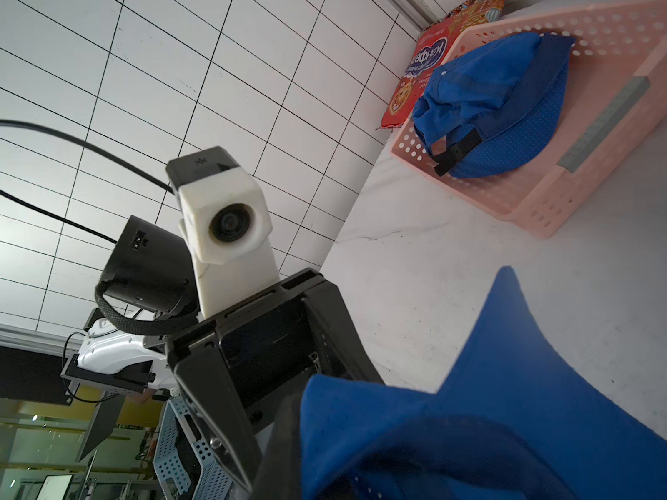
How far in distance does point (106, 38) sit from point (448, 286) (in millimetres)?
739

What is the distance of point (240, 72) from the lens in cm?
58.9

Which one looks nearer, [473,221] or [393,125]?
[473,221]

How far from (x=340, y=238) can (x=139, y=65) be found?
56.8cm

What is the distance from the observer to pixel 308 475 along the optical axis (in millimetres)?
61

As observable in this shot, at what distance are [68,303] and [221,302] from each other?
2.447 feet

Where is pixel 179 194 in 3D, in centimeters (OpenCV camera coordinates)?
(-6.6, -2.2, 11.2)

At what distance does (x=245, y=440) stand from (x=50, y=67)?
723 mm

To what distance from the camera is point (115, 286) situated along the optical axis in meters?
0.20

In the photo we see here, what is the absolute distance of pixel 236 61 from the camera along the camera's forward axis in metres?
0.58

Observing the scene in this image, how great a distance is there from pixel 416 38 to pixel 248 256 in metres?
0.79

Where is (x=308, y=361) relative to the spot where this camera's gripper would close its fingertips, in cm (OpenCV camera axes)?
(-0.5, 1.2, 7.4)

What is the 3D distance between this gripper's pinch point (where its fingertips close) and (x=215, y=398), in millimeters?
48

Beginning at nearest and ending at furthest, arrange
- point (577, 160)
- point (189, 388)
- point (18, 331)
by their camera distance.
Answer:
1. point (189, 388)
2. point (577, 160)
3. point (18, 331)

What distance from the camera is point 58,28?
1.485 feet

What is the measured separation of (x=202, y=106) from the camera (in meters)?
0.58

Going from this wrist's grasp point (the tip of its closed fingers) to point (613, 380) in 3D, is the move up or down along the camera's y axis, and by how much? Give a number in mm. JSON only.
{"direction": "down", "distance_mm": 58}

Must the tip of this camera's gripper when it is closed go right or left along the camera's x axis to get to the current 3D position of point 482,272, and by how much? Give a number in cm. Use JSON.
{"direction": "right", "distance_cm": 21.4}

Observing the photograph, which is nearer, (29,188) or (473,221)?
(473,221)

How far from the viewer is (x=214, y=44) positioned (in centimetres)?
55.4

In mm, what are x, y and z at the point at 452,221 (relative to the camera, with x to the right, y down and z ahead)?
(190, -43, 483)

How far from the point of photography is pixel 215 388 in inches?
4.73

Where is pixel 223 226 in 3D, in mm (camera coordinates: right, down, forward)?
(-48, -10, 117)

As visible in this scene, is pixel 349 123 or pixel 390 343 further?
pixel 349 123

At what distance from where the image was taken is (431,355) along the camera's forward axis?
433 mm

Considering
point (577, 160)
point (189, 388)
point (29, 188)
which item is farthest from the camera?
point (29, 188)

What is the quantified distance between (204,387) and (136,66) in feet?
2.15
